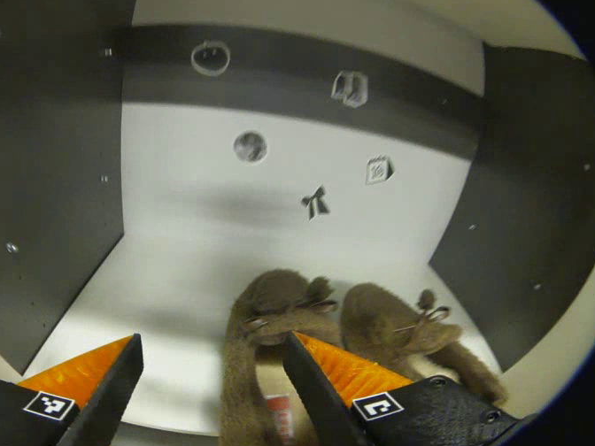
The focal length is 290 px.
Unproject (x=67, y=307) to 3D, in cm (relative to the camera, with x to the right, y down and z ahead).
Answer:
(-22.4, 10.2, 20.3)

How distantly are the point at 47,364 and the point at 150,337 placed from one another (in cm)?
10.7

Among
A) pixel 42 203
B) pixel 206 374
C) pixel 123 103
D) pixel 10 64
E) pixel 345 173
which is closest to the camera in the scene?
pixel 10 64

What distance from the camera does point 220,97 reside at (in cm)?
29.8

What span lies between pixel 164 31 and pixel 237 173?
0.23 m

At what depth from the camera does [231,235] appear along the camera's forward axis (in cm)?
40.8

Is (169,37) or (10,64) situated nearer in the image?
(10,64)

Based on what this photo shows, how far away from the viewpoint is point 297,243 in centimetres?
43.6

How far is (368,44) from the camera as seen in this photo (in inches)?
11.40

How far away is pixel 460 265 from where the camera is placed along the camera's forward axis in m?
0.39

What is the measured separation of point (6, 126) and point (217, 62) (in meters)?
0.25

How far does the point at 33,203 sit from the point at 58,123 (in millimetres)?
79

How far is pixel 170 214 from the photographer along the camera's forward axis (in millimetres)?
370

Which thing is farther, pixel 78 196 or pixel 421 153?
pixel 421 153

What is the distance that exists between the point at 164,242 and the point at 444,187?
46.3 cm

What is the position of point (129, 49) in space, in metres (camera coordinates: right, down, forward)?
(-0.183, -0.242, 0.235)

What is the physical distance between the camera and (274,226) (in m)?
0.41

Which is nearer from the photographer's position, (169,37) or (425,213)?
(169,37)

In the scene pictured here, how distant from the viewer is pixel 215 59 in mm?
270

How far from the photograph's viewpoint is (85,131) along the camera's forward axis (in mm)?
200

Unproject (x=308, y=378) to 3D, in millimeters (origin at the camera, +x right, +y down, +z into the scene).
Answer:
(10, 80, 112)

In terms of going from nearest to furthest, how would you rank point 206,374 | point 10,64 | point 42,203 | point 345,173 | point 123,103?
point 10,64
point 42,203
point 206,374
point 123,103
point 345,173

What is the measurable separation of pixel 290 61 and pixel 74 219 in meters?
0.31
